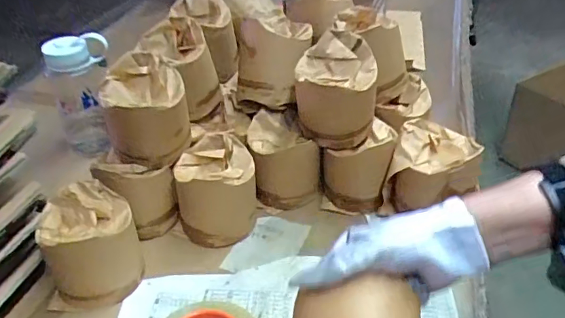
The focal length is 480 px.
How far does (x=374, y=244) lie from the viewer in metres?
0.366

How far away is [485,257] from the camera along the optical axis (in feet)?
1.235

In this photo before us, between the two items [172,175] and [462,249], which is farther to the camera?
[172,175]

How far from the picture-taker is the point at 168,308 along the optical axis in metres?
0.568

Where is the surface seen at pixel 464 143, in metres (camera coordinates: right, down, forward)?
(0.240, -0.021, 0.638)

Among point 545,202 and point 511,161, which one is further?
point 511,161

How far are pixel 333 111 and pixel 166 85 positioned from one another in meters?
0.217

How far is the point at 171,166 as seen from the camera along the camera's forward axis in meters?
0.657

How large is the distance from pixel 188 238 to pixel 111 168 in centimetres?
14.3

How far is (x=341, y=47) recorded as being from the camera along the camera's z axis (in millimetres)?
632

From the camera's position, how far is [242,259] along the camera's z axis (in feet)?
2.085

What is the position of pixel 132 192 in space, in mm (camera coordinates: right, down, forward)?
(-194, 43, 625)

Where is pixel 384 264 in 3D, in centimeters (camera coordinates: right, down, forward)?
(7.6, 7.9, 36.1)

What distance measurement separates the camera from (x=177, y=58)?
679 mm

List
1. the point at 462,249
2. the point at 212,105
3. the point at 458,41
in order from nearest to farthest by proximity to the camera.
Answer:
1. the point at 462,249
2. the point at 212,105
3. the point at 458,41

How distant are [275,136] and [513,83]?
2.201 metres

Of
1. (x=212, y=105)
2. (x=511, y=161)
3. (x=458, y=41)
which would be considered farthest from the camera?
(x=511, y=161)

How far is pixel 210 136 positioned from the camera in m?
0.673

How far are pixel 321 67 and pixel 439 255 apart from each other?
33.1 centimetres

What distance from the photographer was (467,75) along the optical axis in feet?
3.485

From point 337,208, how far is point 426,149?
156 mm

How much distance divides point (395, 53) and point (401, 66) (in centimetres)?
3.2
